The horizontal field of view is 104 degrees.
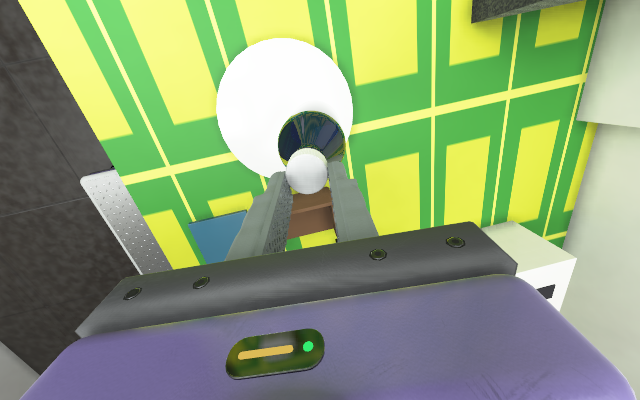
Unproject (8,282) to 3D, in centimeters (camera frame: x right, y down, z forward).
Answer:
(-175.6, 46.5, 141.5)

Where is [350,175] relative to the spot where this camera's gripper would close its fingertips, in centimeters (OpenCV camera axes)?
(8.1, -4.6, 42.2)

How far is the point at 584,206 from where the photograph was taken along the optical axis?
0.724m

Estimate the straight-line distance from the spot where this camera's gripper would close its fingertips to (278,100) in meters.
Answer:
0.369

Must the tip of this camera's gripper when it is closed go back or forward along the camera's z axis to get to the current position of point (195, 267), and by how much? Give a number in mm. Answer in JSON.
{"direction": "back", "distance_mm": 107}

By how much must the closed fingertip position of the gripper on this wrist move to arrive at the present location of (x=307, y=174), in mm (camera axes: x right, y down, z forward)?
(-1, -4, -12)

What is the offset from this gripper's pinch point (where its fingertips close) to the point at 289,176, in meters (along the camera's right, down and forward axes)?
(-0.013, -0.003, -0.011)

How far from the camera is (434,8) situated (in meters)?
0.487

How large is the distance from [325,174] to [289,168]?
0.025m

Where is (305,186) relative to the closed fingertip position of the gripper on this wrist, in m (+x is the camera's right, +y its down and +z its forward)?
(-0.003, 0.004, -0.008)

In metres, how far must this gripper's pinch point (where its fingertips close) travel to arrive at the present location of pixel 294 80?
0.375

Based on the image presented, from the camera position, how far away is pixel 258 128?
51.4 cm

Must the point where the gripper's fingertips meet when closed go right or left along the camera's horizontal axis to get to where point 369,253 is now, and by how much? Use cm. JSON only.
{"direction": "right", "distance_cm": 2.1}

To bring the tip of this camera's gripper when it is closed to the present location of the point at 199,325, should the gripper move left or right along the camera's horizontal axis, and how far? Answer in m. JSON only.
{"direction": "left", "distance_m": 0.020}

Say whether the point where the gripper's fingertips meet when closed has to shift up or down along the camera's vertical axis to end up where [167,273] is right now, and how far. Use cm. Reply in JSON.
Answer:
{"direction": "down", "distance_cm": 3.6}

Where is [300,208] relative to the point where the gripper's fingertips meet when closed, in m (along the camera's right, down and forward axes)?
(-0.033, 0.031, 0.344)

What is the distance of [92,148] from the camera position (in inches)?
47.05

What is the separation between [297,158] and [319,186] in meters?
0.025

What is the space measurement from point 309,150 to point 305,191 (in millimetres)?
29

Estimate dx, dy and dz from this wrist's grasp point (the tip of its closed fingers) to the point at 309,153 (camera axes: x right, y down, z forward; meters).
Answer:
(0.001, -0.018, -0.016)
